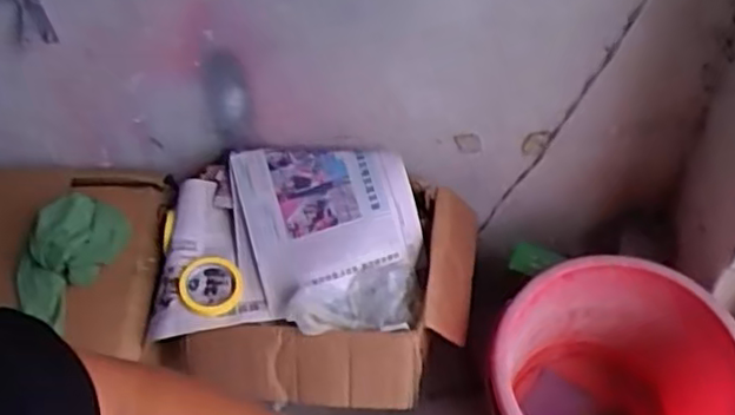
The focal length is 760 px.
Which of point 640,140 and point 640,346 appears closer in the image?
point 640,140

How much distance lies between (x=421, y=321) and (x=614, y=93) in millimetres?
443

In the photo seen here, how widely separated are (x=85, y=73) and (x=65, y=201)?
212 millimetres

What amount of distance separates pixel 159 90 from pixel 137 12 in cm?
16.2

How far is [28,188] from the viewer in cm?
138.5

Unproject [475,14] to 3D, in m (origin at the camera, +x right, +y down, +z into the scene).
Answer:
(0.155, -0.276, 1.093)

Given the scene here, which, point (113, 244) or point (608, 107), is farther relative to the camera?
point (113, 244)

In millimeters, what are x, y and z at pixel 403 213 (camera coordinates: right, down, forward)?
(59, 11, 1253)

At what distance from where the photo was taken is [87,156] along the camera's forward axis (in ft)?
4.509

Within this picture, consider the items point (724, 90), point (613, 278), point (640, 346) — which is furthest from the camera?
point (640, 346)

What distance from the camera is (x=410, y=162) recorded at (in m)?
1.343

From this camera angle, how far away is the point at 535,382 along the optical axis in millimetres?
1425

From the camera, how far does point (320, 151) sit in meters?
1.279

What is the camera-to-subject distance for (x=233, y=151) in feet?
4.300

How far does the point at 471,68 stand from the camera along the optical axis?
1.180 metres

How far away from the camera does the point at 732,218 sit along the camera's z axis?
1.092 m

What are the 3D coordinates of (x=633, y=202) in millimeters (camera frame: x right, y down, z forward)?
(461, -9, 1321)

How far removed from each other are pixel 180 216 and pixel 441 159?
46.0cm

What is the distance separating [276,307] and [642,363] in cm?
67.7

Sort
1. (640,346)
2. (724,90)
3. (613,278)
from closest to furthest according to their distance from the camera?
(724,90)
(613,278)
(640,346)

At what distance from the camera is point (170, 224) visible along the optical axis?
1.304 m

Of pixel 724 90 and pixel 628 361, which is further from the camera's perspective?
pixel 628 361

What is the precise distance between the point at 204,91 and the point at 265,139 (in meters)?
0.143
